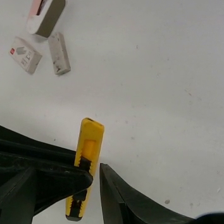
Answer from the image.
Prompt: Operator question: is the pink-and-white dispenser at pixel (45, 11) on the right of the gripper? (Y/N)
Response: N

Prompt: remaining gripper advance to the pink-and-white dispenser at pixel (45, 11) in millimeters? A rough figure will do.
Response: 254mm

